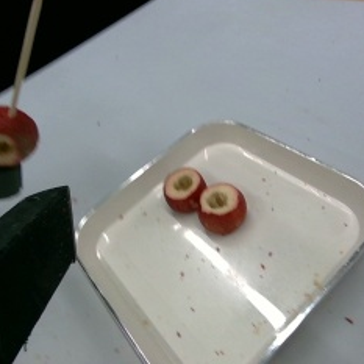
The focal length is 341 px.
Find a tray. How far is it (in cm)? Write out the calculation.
Location: (172, 302)
Endpoints: (126, 333), (316, 163)
Size in the image = √((316 - 126)² + (333 - 163)²) = 255 px
Real size ≈ 15.0 cm
Distance from the camera = focal length × real size / size in the image = 341 × 15.0 / 255 = 20.1 cm
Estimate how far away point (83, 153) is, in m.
0.324
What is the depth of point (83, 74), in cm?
44.3
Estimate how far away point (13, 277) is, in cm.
6.4
